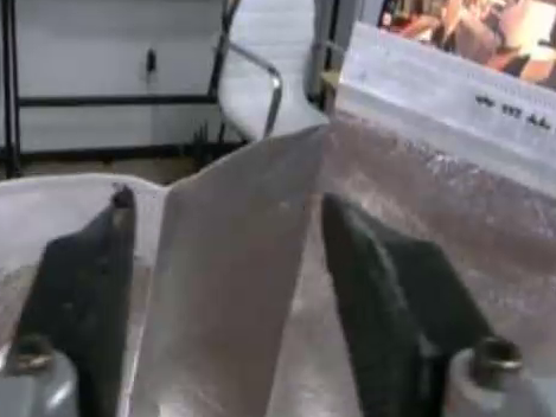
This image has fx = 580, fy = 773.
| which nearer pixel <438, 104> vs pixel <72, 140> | pixel <438, 104> |
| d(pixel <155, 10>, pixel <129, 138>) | 53 centimetres |
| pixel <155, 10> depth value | 297 centimetres |
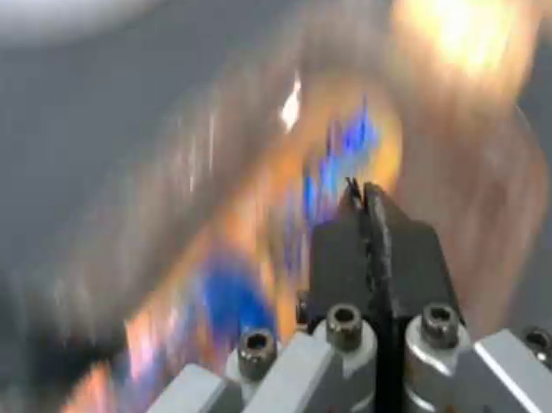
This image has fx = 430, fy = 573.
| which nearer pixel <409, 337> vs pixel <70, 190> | pixel <409, 337> |
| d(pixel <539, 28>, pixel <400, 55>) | 11 centimetres |
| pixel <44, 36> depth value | 25 centimetres |
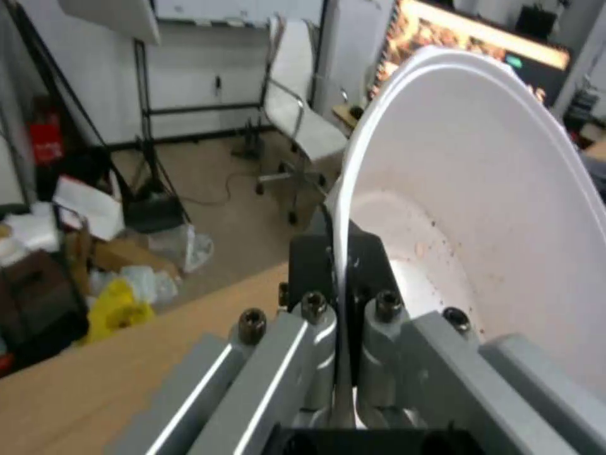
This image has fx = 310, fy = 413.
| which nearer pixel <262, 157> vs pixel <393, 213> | pixel <393, 213> |
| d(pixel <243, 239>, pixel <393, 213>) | 200 centimetres |
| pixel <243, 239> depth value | 217 centimetres |
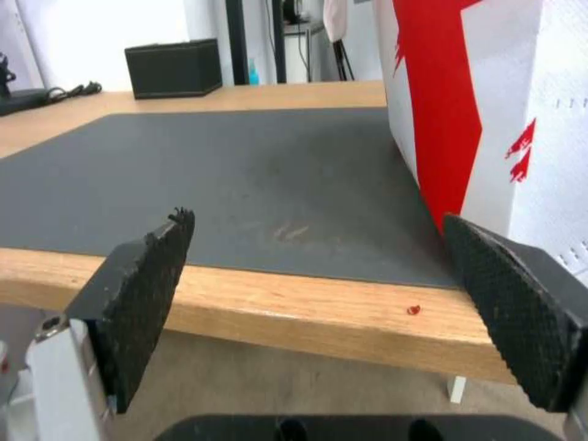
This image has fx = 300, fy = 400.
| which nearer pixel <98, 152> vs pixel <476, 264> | pixel <476, 264> |
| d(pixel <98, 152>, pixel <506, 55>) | 54 centimetres |
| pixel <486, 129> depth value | 17 centimetres |
